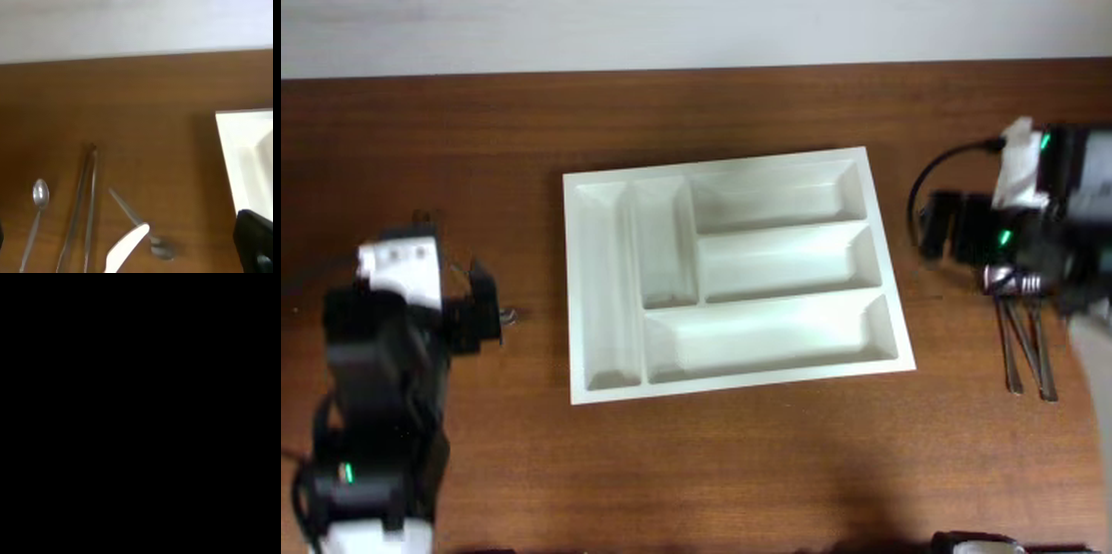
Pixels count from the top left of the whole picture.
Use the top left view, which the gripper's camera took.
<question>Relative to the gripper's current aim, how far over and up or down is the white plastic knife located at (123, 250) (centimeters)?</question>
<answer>Right: 0.5cm, then down: 21.5cm</answer>
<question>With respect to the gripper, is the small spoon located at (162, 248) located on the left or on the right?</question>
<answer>Right</answer>
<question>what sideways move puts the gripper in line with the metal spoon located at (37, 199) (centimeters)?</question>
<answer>Left: 13.0cm</answer>
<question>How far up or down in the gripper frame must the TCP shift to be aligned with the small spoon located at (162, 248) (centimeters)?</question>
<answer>Down: 20.8cm</answer>
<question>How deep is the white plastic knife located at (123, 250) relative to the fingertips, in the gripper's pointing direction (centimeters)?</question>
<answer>~16.2cm</answer>
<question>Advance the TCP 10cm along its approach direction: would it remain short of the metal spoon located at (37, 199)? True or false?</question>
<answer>True</answer>
